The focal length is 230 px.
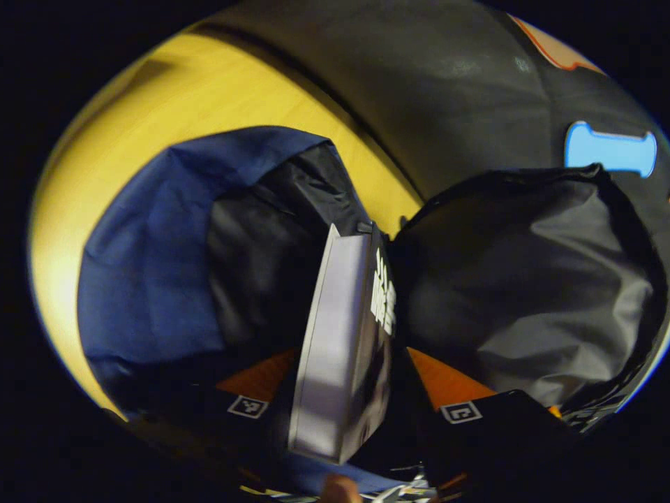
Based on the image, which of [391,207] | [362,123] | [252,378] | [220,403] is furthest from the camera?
[391,207]

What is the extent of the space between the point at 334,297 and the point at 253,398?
2.50 inches

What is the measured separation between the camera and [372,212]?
1.180 ft

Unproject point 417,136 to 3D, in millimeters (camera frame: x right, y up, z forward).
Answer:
(123, 206, 290)

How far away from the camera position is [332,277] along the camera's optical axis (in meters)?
0.11

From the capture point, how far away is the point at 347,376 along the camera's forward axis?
0.07 metres

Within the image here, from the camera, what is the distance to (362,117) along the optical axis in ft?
0.95

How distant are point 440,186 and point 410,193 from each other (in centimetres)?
7.6

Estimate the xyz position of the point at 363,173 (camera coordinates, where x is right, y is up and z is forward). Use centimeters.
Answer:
(4.5, 14.7, 34.8)

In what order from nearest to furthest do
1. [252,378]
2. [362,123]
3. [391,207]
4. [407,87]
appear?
[252,378], [407,87], [362,123], [391,207]

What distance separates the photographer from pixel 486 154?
26.8 centimetres

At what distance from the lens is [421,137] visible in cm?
28.9

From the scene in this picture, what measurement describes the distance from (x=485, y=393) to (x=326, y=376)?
71 millimetres

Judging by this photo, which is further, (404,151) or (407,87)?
(404,151)

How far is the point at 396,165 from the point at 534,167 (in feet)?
0.90

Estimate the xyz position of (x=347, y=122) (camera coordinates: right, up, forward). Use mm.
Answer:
(14, 241, 312)

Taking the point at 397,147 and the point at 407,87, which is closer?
the point at 407,87

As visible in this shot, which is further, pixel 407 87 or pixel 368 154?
pixel 368 154

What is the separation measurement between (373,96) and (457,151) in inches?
6.70

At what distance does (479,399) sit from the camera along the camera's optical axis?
56 millimetres

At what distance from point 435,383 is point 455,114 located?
1.098 ft

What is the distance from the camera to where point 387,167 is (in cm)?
39.8

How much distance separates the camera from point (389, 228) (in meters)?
0.40
